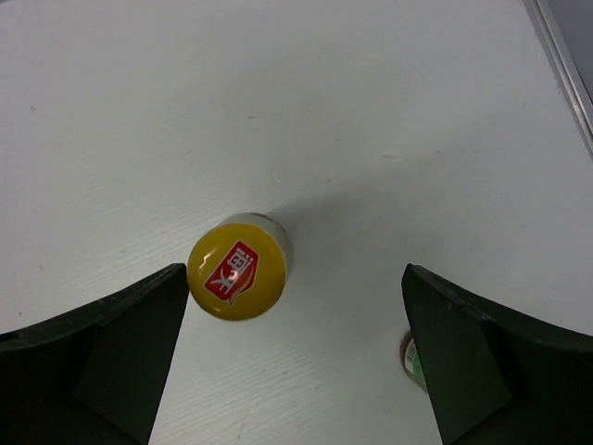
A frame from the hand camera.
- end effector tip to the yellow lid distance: 37 millimetres
